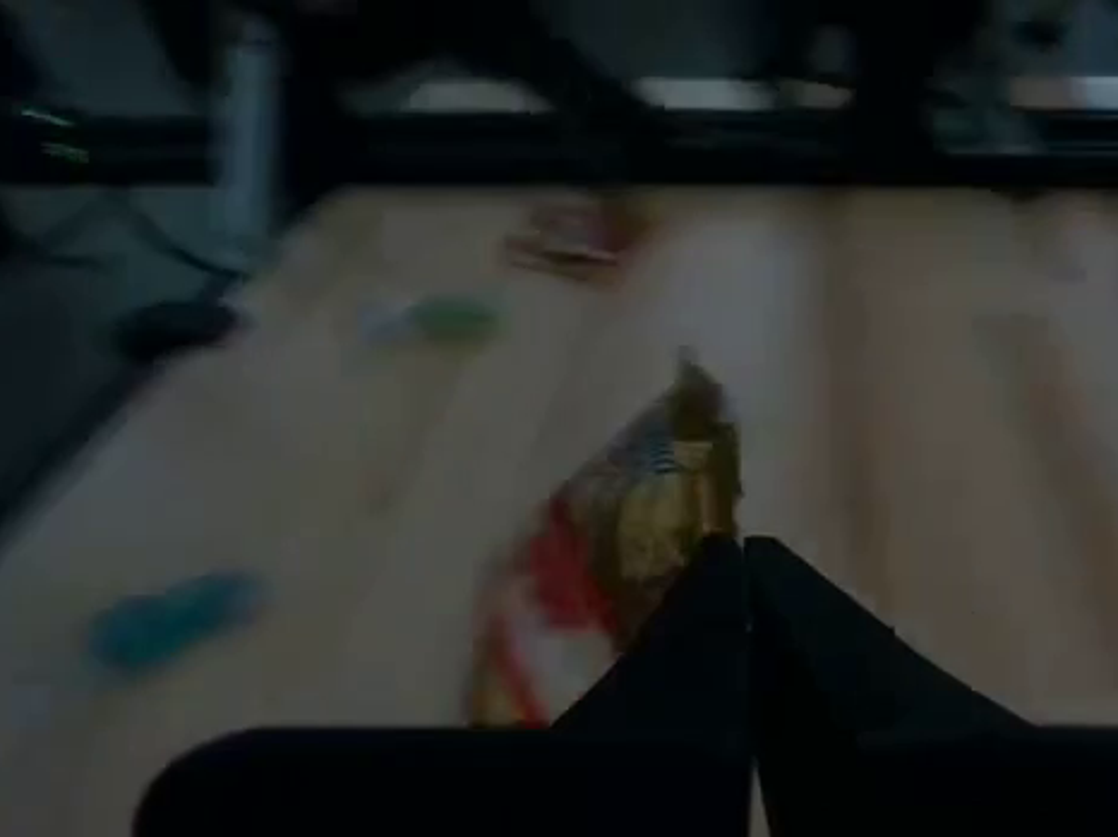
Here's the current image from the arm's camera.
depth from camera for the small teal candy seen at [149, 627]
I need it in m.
about 0.256 m
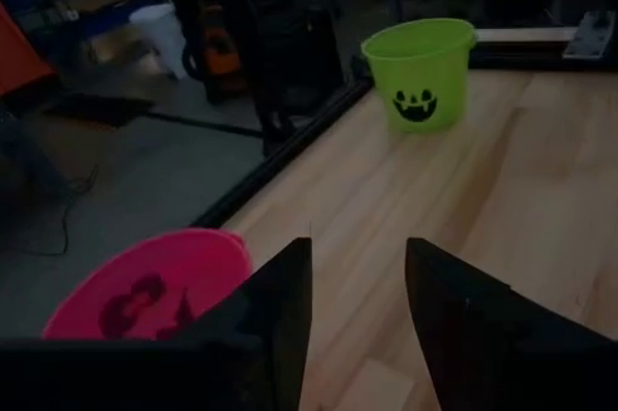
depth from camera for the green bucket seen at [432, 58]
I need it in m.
about 0.497 m
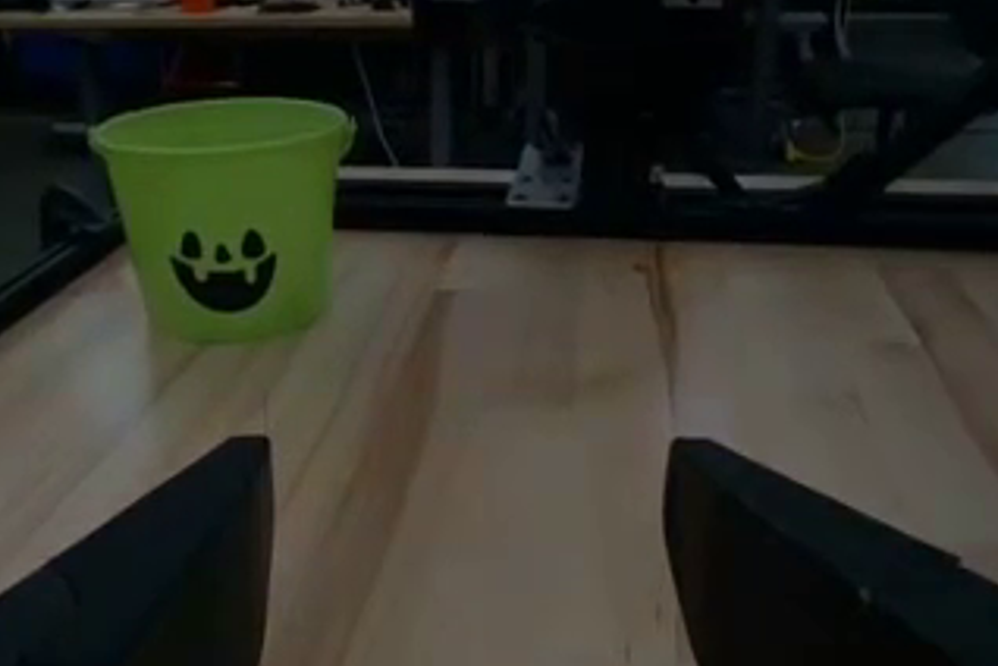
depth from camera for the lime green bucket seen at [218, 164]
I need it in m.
about 0.543 m
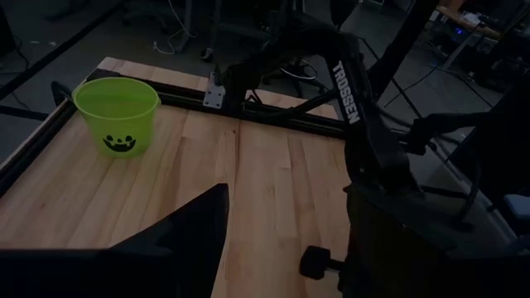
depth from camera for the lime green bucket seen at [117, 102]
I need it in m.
about 0.579 m
